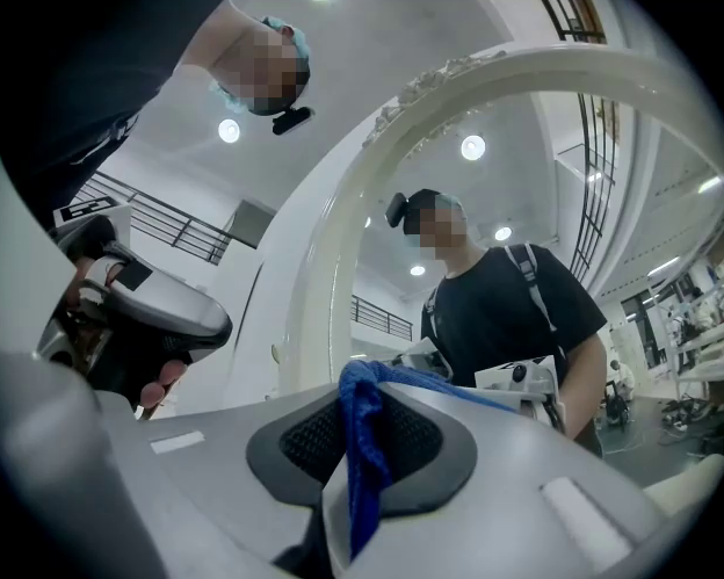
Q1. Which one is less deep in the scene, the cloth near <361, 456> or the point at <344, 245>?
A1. the cloth near <361, 456>

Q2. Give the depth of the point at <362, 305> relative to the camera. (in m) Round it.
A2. 5.45 m

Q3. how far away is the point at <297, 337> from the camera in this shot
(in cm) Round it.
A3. 18 cm

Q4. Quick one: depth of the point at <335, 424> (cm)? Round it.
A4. 8 cm

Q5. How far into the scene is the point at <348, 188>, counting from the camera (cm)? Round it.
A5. 25 cm

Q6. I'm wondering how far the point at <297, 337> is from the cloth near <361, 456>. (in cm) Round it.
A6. 13 cm

